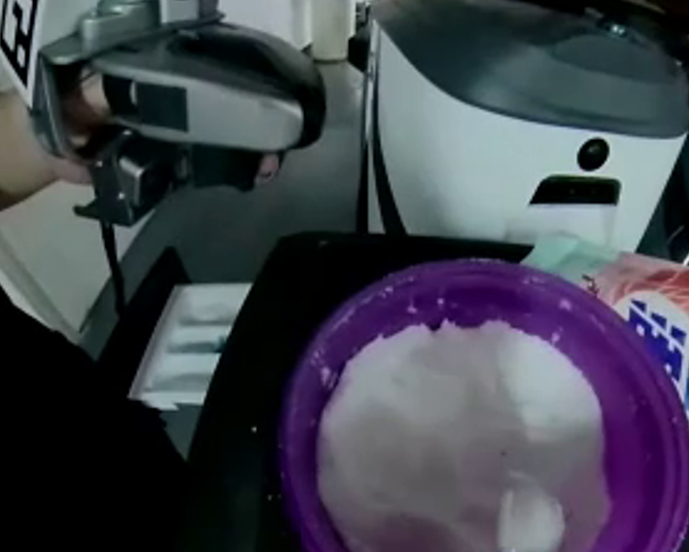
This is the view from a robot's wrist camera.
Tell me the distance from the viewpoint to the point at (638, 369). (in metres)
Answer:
approx. 0.132 metres
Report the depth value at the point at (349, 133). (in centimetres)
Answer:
approx. 279.0 centimetres
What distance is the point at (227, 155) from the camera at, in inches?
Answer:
approx. 9.0 inches
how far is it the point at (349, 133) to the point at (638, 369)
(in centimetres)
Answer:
approx. 286.1 centimetres
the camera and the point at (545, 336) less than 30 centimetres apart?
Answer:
yep
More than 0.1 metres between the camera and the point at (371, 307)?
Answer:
yep
